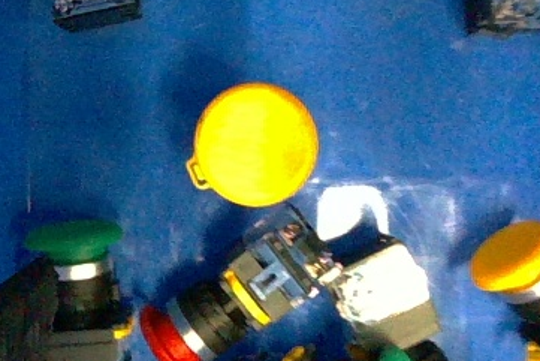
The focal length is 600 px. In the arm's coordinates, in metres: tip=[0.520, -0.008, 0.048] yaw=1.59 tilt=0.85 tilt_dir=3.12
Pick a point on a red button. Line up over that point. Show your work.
Red button: at (216, 318)
Going straight down, the gripper lands at: (244, 318)
Offset right in the image ≈ -0.009 m
Offset up in the image ≈ 0.000 m
Image right, in the arm's axes = (cos(yaw), sin(yaw)) = (cos(1.59), sin(1.59)) = (-0.019, 1.000)
Image up, in the arm's axes = (-sin(yaw), cos(yaw)) = (-1.000, -0.019)
Move = offset right · image right + offset up · image up = -0.009 · (-0.019, 1.000) + 0.000 · (-1.000, -0.019) = (0.000, -0.009) m
Target = tip + move = (0.520, -0.008) + (0.000, -0.009) = (0.520, -0.017) m
Distance to move = √(0.000² + (-0.009)²) = 0.009 m
Lined up before the move (within 0.02 m)? 0.009 < 0.02, so yes
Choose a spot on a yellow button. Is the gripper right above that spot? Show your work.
Yellow button: at (256, 146)
Going straight down, the gripper lands at: (244, 318)
Offset right in the image ≈ -0.001 m
Offset up in the image ≈ 0.047 m
Image right, in the arm's axes = (cos(yaw), sin(yaw)) = (cos(1.59), sin(1.59)) = (-0.019, 1.000)
Image up, in the arm's axes = (-sin(yaw), cos(yaw)) = (-1.000, -0.019)
Move = offset right · image right + offset up · image up = -0.001 · (-0.019, 1.000) + 0.047 · (-1.000, -0.019) = (-0.047, -0.002) m
Target = tip + move = (0.520, -0.008) + (-0.047, -0.002) = (0.473, -0.010) m
Distance to move = √((-0.047)² + (-0.002)²) = 0.047 m
Lined up (within 0.02 m)? 0.047 ≥ 0.02, so no
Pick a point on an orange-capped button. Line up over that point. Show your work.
Orange-capped button: at (515, 258)
Going straight down, the gripper lands at: (244, 318)
Offset right in the image ≈ 0.104 m
Offset up in the image ≈ 0.024 m
Image right, in the arm's axes = (cos(yaw), sin(yaw)) = (cos(1.59), sin(1.59)) = (-0.019, 1.000)
Image up, in the arm's axes = (-sin(yaw), cos(yaw)) = (-1.000, -0.019)
Move = offset right · image right + offset up · image up = 0.104 · (-0.019, 1.000) + 0.024 · (-1.000, -0.019) = (-0.026, 0.104) m
Target = tip + move = (0.520, -0.008) + (-0.026, 0.104) = (0.494, 0.096) m
Distance to move = √((-0.026)² + 0.104²) = 0.107 m
Lined up before the move (within 0.02 m)? 0.107 ≥ 0.02, so no
